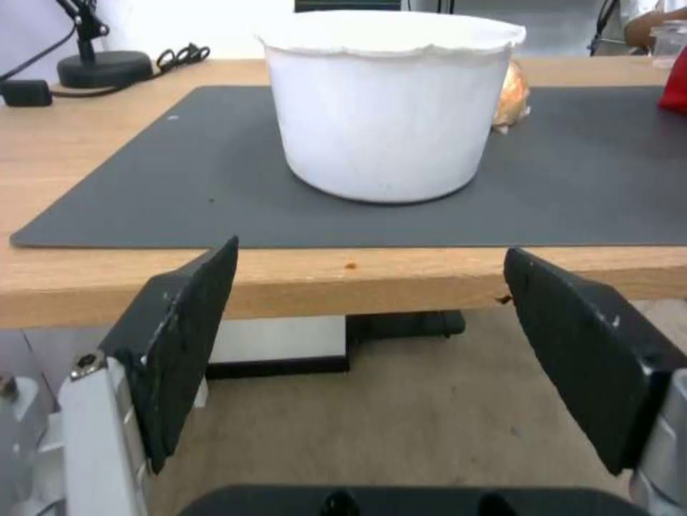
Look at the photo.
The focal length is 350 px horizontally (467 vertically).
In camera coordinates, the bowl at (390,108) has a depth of 23.6 cm.
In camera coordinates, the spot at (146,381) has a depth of 7.6 cm.
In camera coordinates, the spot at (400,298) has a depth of 23.1 cm.
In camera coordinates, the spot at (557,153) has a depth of 36.0 cm.
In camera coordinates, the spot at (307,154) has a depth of 27.2 cm.
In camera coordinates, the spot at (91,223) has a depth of 26.2 cm.
